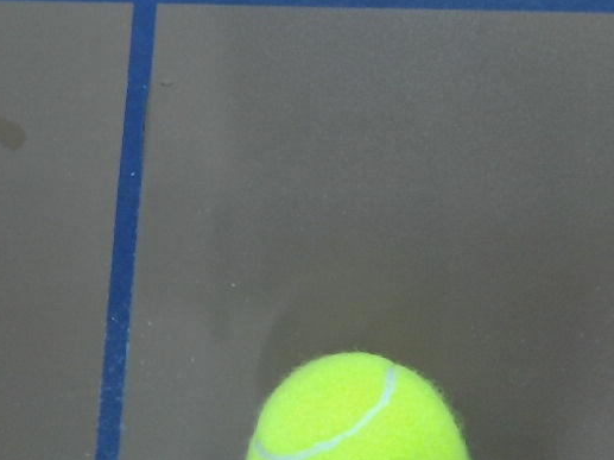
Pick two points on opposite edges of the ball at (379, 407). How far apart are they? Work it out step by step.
True size ≈ 5.9 cm
Edge pixels: (263, 407), (448, 407)
Size in the image = 448 - 263 = 185 px
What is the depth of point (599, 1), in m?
0.205
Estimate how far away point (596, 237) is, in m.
0.203
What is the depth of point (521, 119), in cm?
20.7
